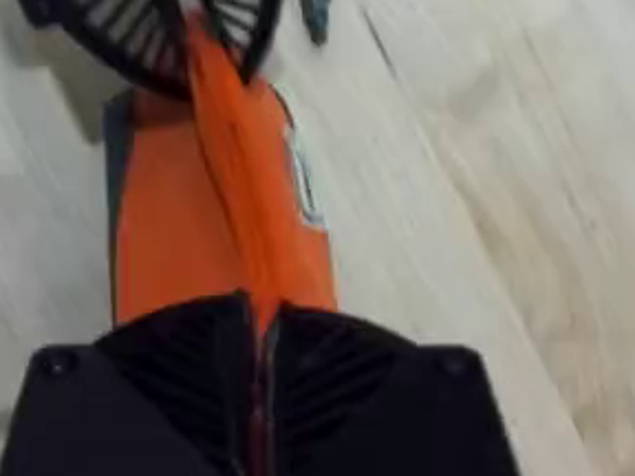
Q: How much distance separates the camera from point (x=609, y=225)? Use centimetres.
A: 37.7 centimetres
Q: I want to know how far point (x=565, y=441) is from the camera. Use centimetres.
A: 36.1 centimetres
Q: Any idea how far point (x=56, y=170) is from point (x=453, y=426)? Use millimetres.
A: 232 millimetres
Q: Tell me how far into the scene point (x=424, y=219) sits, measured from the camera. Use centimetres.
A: 35.7 centimetres
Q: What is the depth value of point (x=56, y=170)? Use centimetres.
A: 32.3 centimetres
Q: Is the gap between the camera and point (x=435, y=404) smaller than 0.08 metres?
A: no
